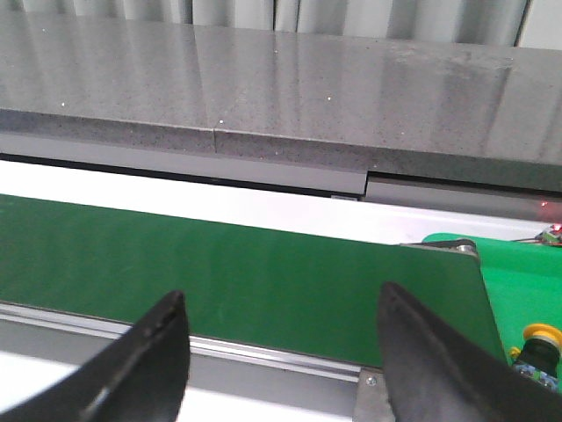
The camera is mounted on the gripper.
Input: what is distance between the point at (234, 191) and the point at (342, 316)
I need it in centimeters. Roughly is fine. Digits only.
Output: 32
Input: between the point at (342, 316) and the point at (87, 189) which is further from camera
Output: point at (87, 189)
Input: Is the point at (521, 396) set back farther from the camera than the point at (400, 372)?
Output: No.
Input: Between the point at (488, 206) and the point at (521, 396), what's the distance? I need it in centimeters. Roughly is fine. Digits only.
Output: 60
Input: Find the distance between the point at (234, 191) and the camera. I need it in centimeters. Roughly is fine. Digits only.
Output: 65
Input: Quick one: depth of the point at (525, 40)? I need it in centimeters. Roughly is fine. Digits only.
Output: 103
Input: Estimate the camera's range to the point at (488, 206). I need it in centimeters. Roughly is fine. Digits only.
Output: 61
